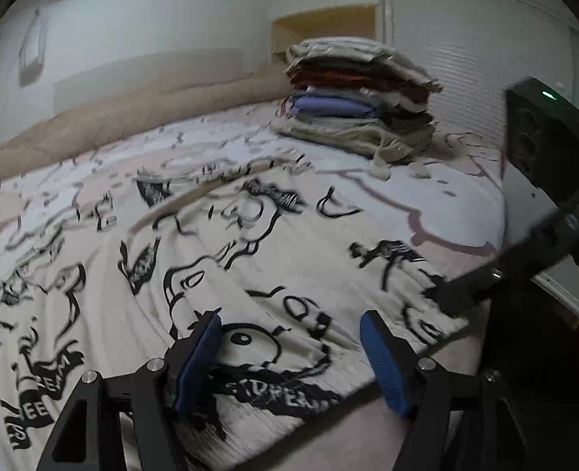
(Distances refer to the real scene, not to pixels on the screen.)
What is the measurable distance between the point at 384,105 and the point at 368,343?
40.1cm

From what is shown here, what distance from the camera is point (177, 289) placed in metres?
0.149

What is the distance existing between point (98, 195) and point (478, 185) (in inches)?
24.84

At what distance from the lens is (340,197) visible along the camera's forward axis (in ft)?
0.855

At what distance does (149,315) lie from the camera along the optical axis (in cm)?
13.5

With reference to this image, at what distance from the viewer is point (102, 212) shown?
0.278m

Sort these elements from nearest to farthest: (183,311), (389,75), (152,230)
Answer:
(183,311)
(152,230)
(389,75)

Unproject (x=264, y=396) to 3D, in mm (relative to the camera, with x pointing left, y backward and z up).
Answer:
(11, -91, -69)

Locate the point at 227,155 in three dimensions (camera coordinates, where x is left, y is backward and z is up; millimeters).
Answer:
(116, -442, 153)

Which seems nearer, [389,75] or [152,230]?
[152,230]

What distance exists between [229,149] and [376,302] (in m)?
0.442

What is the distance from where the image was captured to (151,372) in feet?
0.212

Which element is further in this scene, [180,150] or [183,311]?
[180,150]

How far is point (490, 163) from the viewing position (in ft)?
1.325

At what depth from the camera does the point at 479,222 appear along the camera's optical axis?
216 millimetres

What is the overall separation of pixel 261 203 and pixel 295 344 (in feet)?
0.527

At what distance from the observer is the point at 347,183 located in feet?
1.002

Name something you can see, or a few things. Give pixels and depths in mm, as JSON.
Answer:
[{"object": "cream garment", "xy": [195, 257], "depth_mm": 176}, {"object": "beige blanket", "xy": [131, 109], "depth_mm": 772}]
